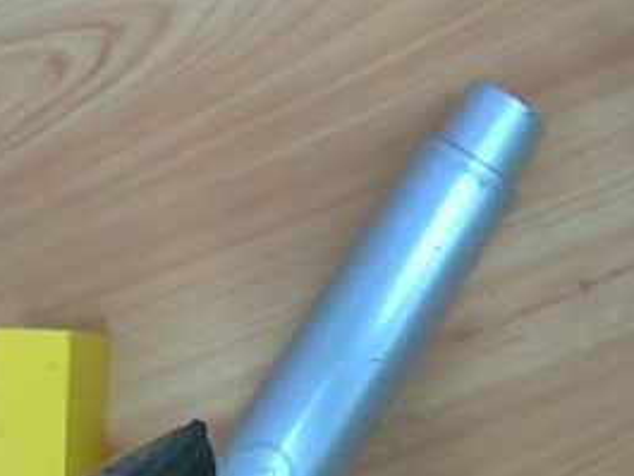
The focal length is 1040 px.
The distance from the camera to pixel (474, 276) is 0.29m.
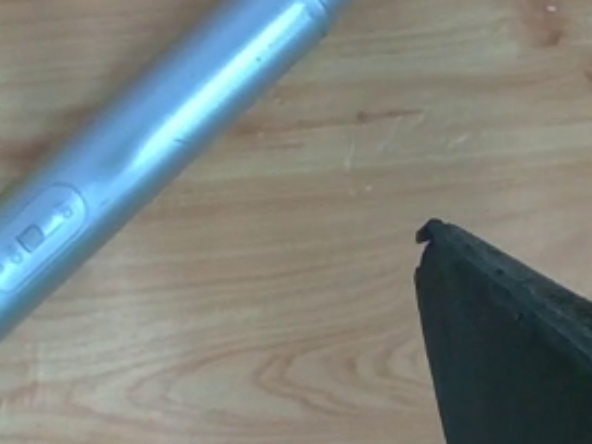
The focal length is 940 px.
The distance from the camera to pixel (427, 173) is 0.32m.
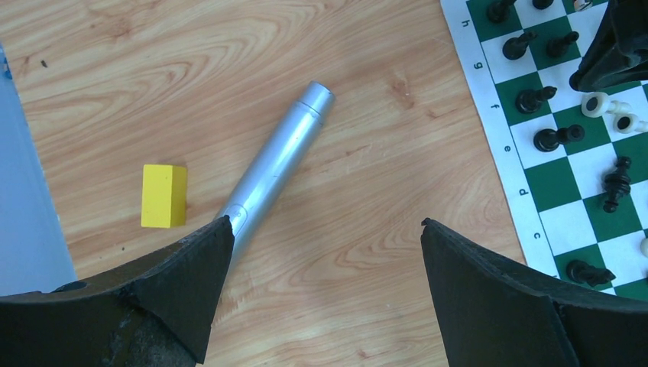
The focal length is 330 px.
The distance from the camera to pixel (584, 105) is 0.26m.
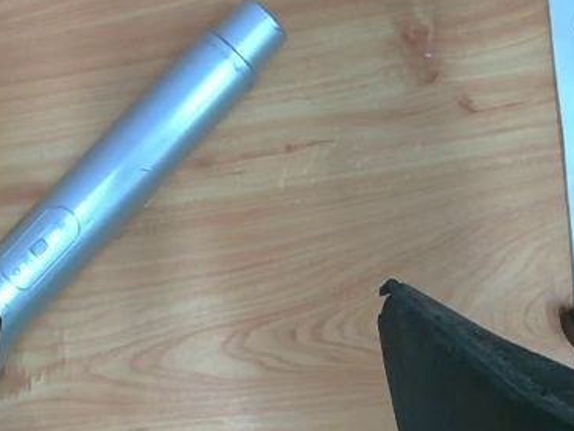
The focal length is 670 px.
The distance from the camera to pixel (136, 148) is 0.26m.
